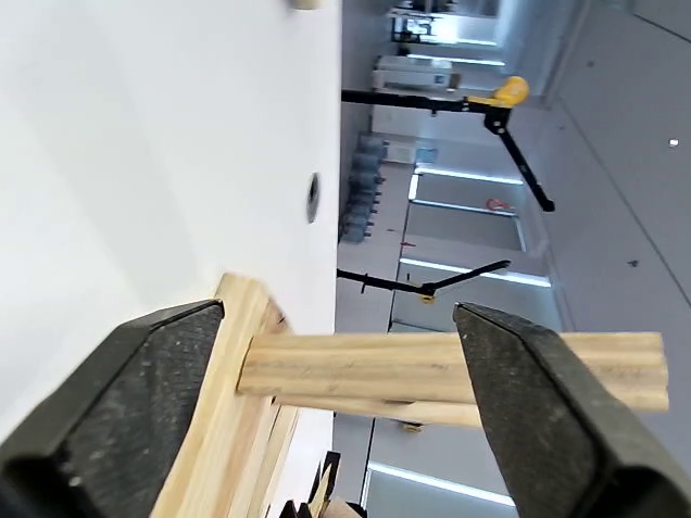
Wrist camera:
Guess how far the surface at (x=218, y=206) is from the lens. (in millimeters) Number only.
212
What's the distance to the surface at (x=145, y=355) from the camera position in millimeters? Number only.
62
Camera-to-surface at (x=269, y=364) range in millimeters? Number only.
205
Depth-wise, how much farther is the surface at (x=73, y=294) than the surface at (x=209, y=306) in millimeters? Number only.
33
